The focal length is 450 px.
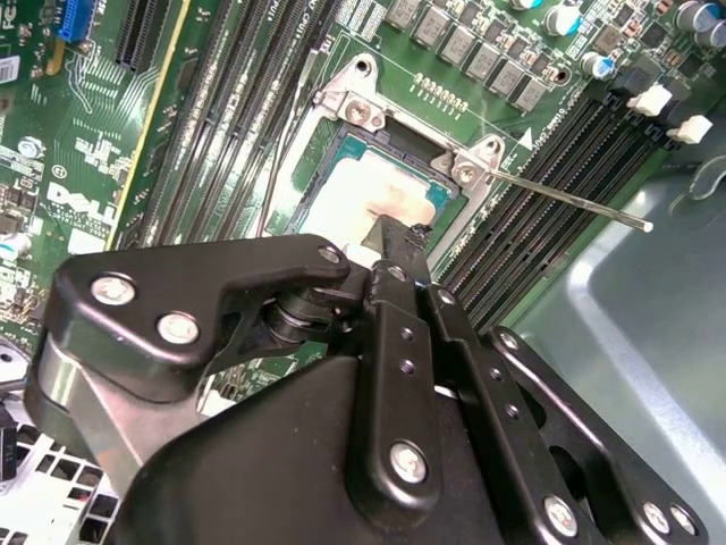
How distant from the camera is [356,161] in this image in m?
0.162

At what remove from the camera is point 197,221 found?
0.585 feet

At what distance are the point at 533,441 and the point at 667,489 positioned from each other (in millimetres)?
35

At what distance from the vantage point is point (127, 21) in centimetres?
13.4

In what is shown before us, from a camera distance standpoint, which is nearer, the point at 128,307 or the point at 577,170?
the point at 128,307

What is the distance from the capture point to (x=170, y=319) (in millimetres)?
69

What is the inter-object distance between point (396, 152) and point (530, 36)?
0.190 ft

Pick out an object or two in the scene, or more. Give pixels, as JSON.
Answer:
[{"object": "thin metal locking lever", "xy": [567, 201]}]

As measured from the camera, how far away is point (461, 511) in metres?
0.067

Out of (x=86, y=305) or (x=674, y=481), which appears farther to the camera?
(x=674, y=481)

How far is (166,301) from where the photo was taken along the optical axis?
0.071m

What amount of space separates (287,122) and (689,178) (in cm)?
15.0

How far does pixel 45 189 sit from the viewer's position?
0.172m

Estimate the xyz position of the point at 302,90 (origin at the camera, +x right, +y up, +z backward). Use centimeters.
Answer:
(-2.0, 6.2, -15.5)

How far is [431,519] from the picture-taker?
63mm

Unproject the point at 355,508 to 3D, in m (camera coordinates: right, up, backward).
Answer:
(-0.001, -0.032, -0.059)

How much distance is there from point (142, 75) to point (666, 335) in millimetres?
199
